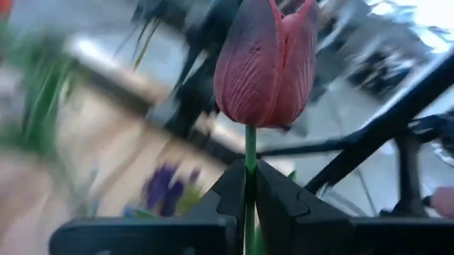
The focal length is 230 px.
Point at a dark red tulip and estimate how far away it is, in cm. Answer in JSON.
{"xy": [267, 59], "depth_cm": 8.3}
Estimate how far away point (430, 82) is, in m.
0.352
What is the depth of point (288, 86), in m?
0.087
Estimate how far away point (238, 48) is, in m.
0.088
